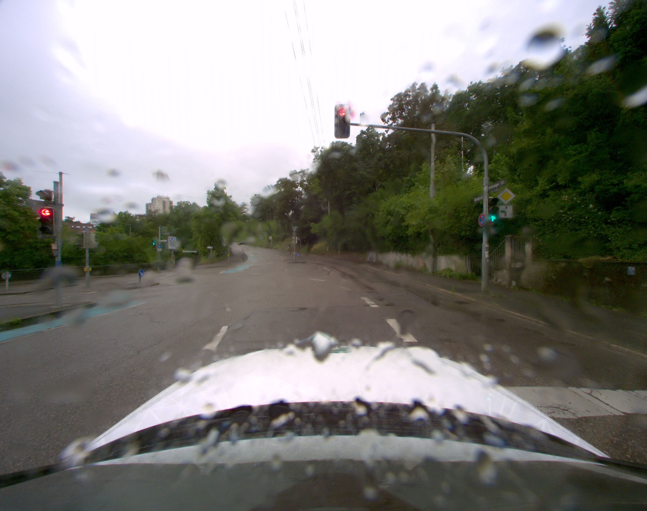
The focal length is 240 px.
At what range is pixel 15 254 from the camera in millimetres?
21291

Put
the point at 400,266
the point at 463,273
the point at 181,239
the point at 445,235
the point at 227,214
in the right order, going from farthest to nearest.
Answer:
the point at 181,239, the point at 227,214, the point at 400,266, the point at 445,235, the point at 463,273

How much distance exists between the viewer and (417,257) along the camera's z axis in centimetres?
1780

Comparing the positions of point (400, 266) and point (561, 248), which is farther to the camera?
point (400, 266)

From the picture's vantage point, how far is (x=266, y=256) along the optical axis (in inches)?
1611

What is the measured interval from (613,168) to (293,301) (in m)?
10.1

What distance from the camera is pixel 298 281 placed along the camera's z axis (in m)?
12.9

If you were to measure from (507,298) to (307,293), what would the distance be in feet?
21.7

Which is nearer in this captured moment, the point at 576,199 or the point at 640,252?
the point at 640,252

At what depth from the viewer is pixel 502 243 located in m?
9.92

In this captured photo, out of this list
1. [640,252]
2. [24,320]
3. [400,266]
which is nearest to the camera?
[640,252]

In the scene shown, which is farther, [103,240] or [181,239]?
[181,239]

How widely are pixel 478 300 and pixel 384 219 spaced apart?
1369 cm

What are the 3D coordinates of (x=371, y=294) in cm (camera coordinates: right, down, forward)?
(159, 147, 893)

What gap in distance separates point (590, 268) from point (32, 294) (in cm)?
2294

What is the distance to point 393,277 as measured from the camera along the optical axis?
13987mm

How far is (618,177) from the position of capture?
20.8 feet

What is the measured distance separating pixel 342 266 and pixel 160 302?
16.5 meters

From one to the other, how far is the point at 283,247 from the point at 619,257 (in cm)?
5875

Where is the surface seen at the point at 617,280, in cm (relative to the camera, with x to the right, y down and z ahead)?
(712, 63, 595)

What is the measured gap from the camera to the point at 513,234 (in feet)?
30.6

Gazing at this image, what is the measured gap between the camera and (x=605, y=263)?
6.23 m

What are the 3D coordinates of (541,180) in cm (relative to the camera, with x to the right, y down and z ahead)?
(697, -239, 792)
